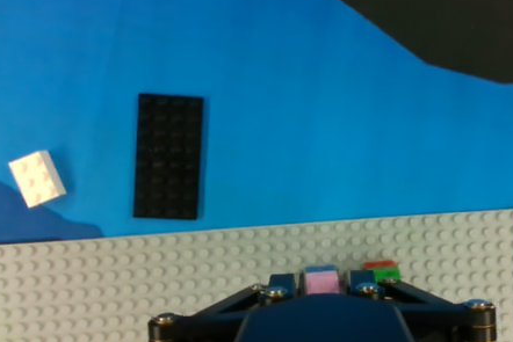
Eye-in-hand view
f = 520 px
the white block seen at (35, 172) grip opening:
0.8 inches
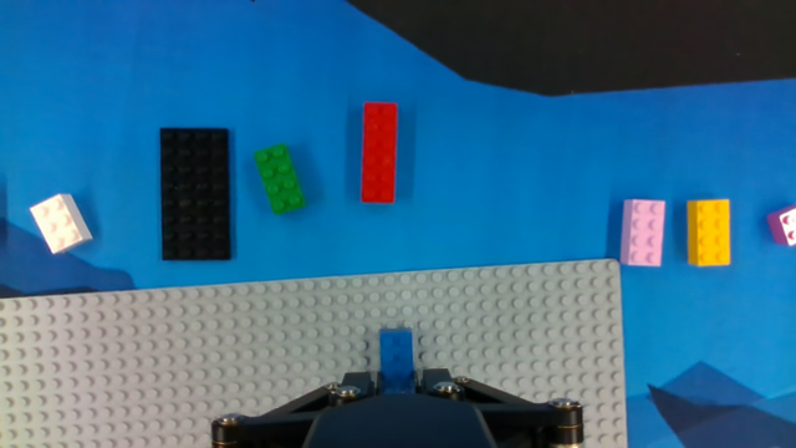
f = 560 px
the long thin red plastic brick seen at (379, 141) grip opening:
0.6 inches
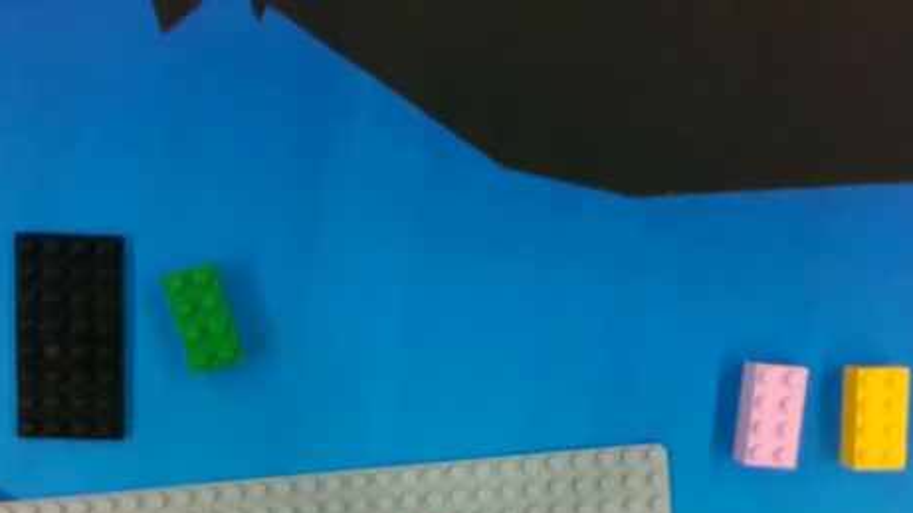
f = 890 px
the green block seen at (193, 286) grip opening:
0.7 inches
